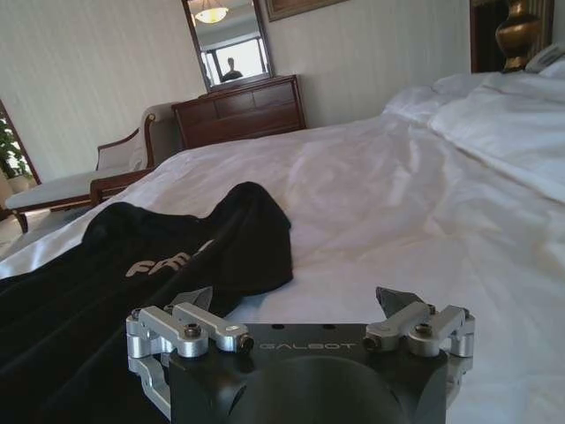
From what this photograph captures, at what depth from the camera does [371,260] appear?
434mm

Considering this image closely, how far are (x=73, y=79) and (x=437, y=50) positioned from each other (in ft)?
11.86

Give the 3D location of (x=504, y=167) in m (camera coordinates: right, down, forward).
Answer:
(0.375, -0.077, 0.567)

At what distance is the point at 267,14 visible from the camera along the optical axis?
3158 mm

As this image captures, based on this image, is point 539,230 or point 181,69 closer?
point 539,230

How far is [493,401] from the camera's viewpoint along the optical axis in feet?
0.81

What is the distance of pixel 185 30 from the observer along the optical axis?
329.8cm

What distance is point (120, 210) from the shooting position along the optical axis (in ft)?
2.23

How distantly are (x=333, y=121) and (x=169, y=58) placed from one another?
1741 mm

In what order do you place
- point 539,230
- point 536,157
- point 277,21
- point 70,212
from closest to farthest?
point 539,230 → point 536,157 → point 277,21 → point 70,212

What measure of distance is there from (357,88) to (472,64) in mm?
1001

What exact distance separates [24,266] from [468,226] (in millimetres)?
817

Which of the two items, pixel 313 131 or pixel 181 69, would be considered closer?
pixel 313 131

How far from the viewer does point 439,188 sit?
1.908 feet

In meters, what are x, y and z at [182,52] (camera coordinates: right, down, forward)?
(-0.936, -1.584, 3.374)

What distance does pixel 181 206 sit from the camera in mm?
843

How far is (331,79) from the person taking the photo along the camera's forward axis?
3313mm

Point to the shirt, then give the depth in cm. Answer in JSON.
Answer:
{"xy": [133, 264], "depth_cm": 53.7}
